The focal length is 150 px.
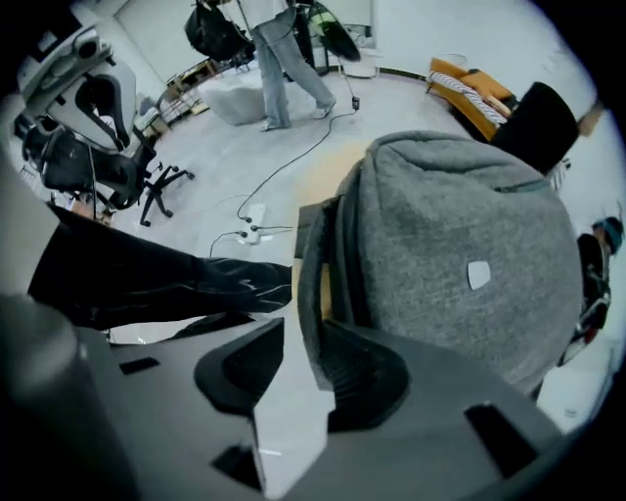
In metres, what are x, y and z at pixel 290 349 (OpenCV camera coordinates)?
(-0.082, 0.425, 0.550)

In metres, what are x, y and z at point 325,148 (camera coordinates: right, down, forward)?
(0.092, -0.635, 0.823)

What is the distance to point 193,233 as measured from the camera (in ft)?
2.46

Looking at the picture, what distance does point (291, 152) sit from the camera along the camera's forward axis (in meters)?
0.83

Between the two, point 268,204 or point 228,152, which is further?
point 228,152

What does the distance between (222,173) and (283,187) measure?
0.49m

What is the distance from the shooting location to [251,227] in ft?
2.28

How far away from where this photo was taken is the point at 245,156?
867 millimetres

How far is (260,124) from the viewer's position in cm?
95.4

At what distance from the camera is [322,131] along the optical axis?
870mm

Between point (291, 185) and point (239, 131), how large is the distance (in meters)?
0.83

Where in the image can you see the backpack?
[460, 255]

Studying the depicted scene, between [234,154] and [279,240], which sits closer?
[279,240]

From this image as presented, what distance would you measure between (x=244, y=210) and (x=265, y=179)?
0.22 metres

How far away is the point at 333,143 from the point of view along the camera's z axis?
833 millimetres

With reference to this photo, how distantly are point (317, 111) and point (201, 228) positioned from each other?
1246 mm

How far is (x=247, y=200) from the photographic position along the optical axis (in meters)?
0.76
